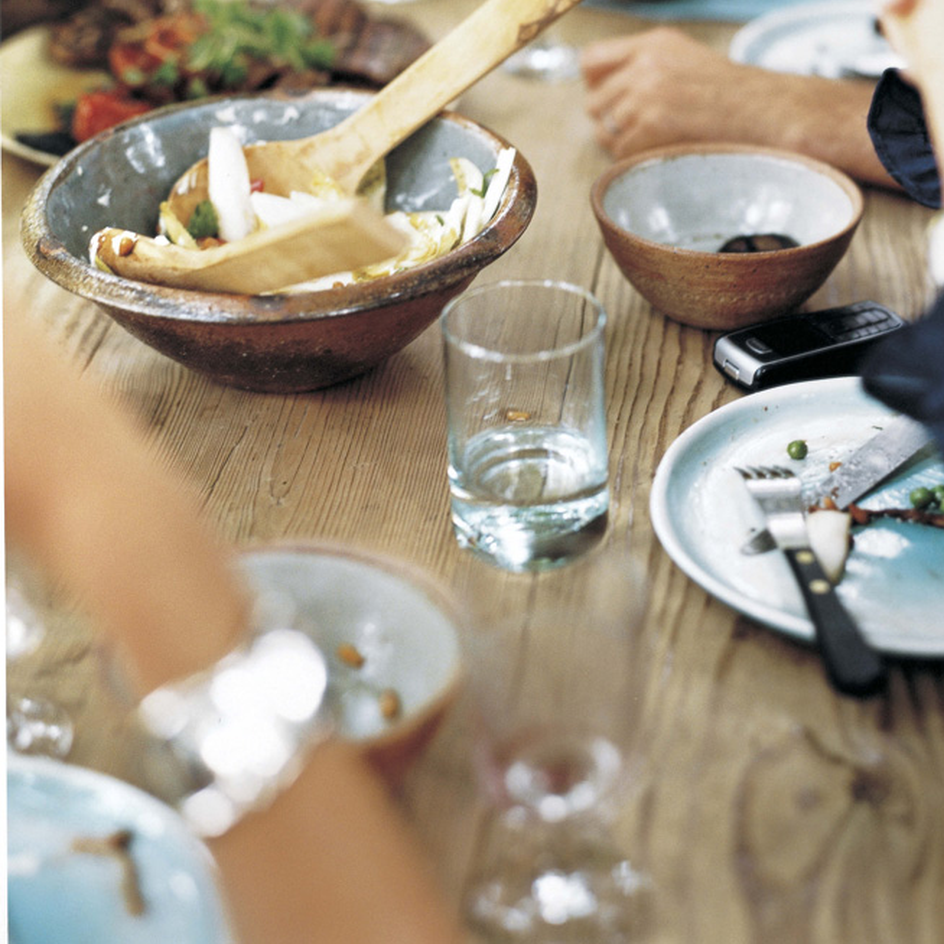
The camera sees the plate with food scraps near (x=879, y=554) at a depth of 34 in.
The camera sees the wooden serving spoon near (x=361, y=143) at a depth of 42 in.
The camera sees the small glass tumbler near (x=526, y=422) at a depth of 36 in.
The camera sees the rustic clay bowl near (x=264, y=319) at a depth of 35 in.
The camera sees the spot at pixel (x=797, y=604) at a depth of 33 in.
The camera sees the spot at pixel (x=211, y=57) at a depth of 49 in.
